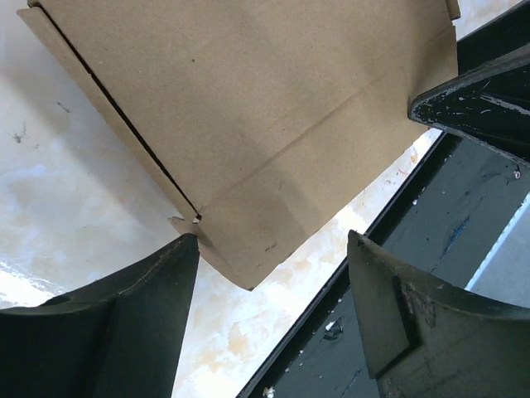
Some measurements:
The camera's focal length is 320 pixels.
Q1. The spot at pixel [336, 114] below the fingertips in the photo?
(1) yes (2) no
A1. (2) no

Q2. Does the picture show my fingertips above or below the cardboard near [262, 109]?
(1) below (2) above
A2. (1) below

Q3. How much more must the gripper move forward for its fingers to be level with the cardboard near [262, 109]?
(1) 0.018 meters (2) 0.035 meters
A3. (2) 0.035 meters

